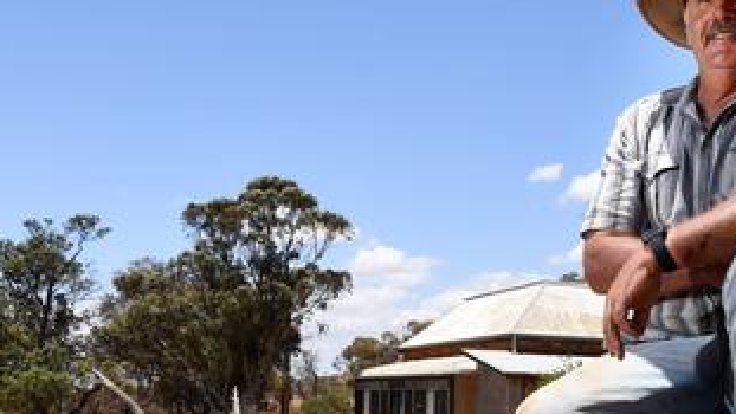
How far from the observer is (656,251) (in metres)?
2.69

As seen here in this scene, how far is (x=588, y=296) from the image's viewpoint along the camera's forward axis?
38.6 m

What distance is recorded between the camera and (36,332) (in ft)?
136

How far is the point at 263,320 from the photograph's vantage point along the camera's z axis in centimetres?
3653

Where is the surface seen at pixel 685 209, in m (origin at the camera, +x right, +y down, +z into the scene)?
(0.81, 0.01, 2.99)

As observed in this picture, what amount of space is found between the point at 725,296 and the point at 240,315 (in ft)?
112

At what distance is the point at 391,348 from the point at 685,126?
212ft

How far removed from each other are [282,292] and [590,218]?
110 feet

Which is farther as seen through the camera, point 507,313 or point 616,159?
point 507,313

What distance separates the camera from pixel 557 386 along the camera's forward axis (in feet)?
8.80

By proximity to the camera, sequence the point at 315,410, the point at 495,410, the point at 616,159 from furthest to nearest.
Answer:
the point at 315,410 → the point at 495,410 → the point at 616,159

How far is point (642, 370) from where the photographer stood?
8.88 feet

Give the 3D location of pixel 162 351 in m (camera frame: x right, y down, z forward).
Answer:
(-6.59, 4.63, 37.08)

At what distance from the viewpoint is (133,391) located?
37249 mm

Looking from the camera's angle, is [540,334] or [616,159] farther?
[540,334]

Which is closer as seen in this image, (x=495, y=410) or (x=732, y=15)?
(x=732, y=15)

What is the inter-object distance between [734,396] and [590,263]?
2.09ft

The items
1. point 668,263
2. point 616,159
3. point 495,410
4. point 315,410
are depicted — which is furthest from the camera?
point 315,410

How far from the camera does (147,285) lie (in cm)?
3805

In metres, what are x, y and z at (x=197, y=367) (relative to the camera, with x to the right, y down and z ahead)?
(-5.43, 5.13, 36.89)

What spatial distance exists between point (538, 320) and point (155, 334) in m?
12.1

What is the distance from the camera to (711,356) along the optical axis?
9.03 feet

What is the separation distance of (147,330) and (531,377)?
521 inches
